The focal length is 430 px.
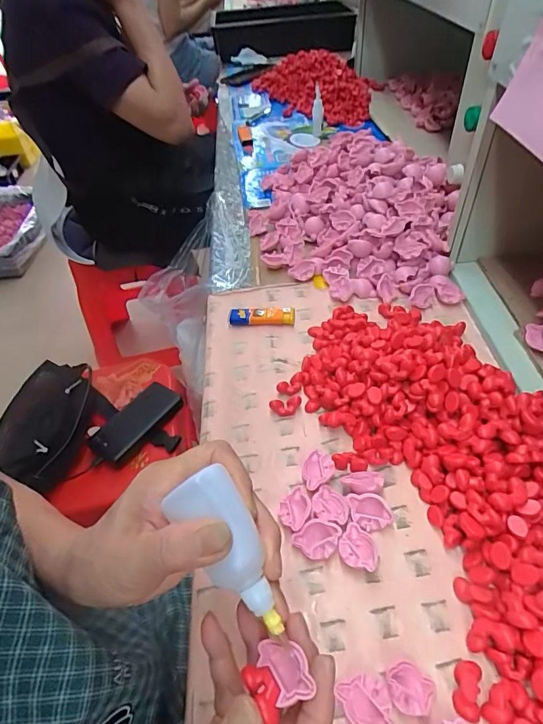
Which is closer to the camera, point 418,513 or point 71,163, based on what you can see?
point 418,513

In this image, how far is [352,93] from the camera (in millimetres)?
1051

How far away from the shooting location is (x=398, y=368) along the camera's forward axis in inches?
15.56

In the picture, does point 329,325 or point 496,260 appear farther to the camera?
point 496,260

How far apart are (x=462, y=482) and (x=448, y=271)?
313mm

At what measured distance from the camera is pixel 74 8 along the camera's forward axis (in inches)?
34.58

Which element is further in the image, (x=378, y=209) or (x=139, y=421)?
(x=139, y=421)

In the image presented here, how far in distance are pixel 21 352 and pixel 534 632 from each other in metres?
2.369

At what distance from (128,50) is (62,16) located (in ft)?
0.523

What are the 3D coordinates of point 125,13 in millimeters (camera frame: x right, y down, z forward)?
(-302, -721, 897)

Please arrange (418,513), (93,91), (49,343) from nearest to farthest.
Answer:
(418,513)
(93,91)
(49,343)

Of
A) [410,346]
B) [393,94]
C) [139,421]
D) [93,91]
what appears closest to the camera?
[410,346]

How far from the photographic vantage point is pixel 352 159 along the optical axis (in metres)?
0.661

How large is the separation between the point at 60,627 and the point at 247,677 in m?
0.104

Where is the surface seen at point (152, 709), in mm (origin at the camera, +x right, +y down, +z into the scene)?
(-79, 231, 289)

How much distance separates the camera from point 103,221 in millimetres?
1088

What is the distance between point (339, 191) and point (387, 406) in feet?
1.283

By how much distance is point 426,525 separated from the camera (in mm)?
350

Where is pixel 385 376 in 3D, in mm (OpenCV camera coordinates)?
(106, 14, 402)

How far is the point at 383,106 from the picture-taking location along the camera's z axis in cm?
107.8

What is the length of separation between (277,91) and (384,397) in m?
1.115

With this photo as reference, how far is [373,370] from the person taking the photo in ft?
1.342

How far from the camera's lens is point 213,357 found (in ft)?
1.638
